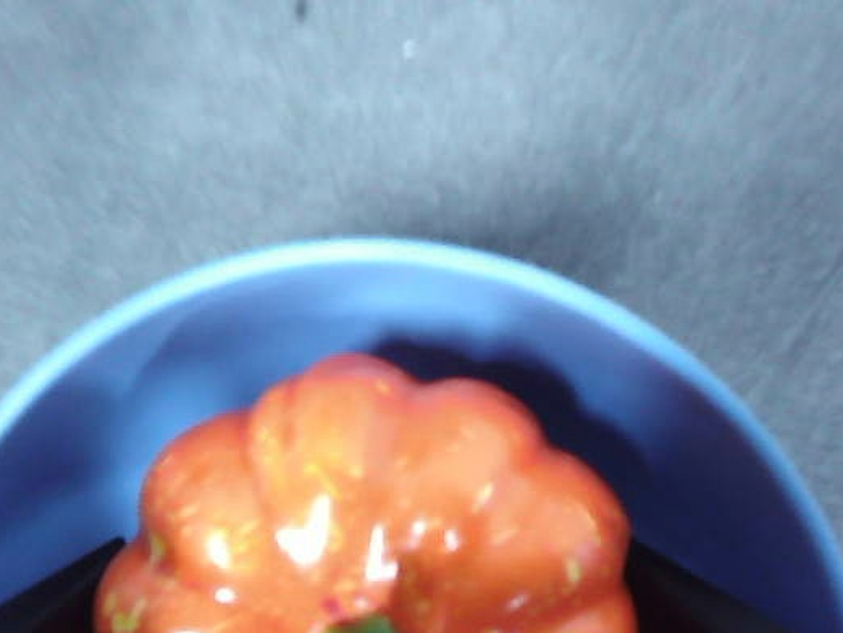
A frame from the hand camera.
Given a maximum fingertip travel of 3cm, is the bowl at [33, 470] out of reach of the gripper? Reply YES or NO.
YES
To end up at the bowl at [33, 470], should the pumpkin be nudged left or right?
left
